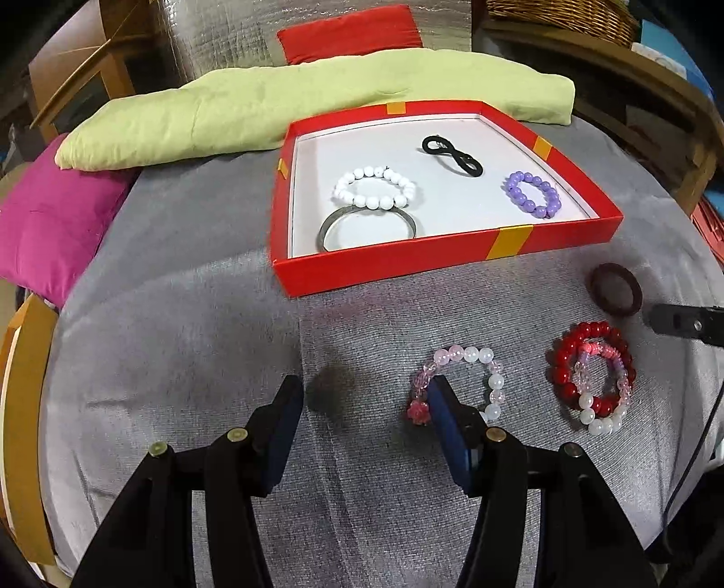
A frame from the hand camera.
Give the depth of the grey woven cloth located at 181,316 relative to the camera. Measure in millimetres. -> 169
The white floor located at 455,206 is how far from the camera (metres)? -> 0.187
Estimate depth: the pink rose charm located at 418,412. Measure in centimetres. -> 11.7
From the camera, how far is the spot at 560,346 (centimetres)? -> 12.3
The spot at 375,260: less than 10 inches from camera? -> yes
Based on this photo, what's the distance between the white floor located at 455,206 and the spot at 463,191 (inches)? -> 0.9
